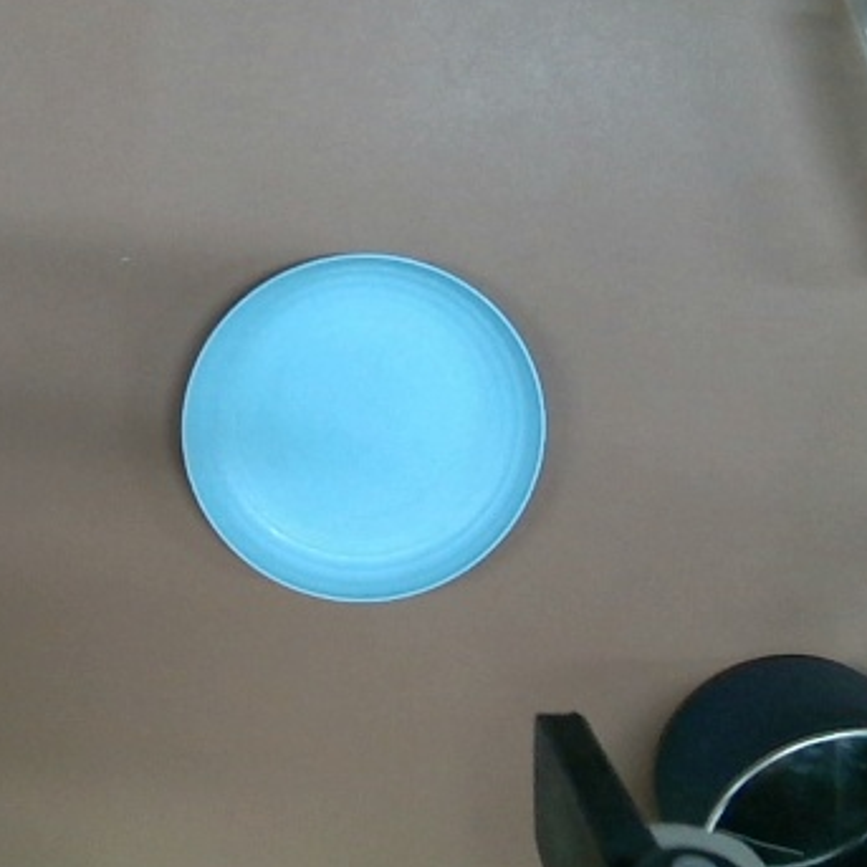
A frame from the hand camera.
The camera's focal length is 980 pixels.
Q1. 0.09m wide hole, the light blue plate at (x=362, y=400) pass or not
A1. no

